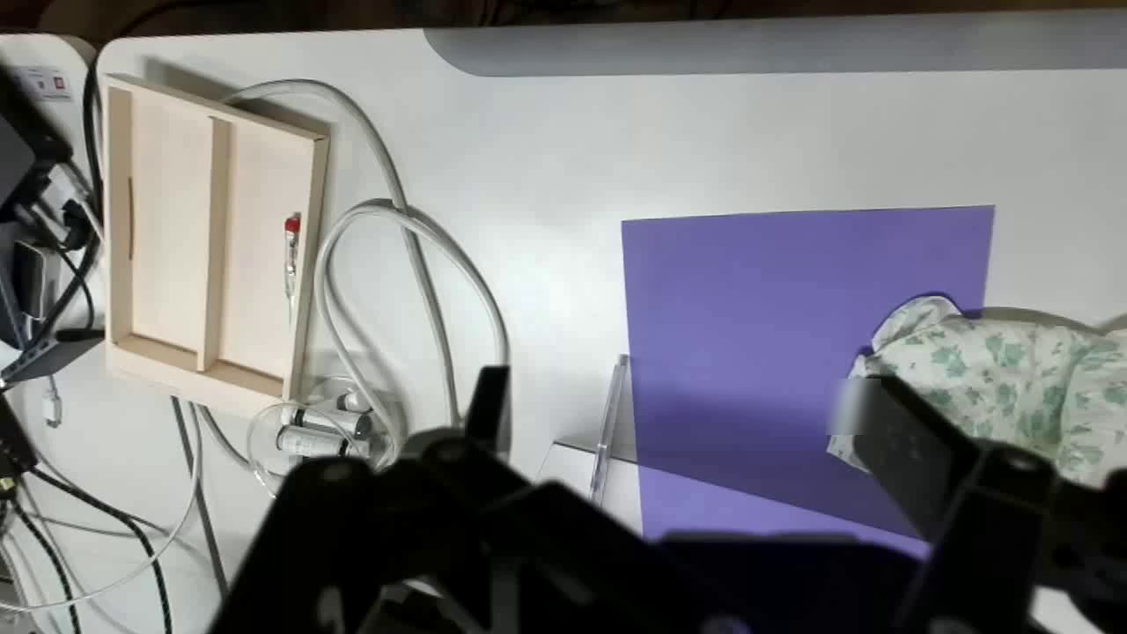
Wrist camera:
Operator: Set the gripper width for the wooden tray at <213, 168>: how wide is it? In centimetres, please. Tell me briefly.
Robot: About 19.9 cm, judging by the image.
